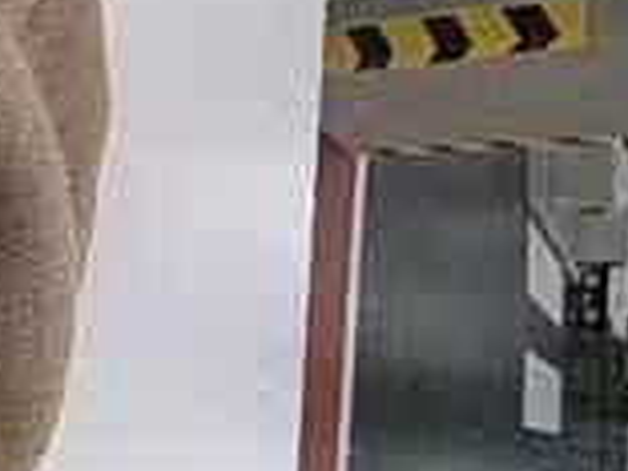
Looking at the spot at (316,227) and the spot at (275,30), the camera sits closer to the spot at (275,30).
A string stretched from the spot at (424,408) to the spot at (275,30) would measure 362 centimetres.
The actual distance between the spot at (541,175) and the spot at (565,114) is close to 444 centimetres.
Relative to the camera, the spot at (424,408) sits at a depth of 396 centimetres.
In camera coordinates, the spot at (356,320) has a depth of 314 centimetres.
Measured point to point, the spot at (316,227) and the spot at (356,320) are 49 centimetres apart.
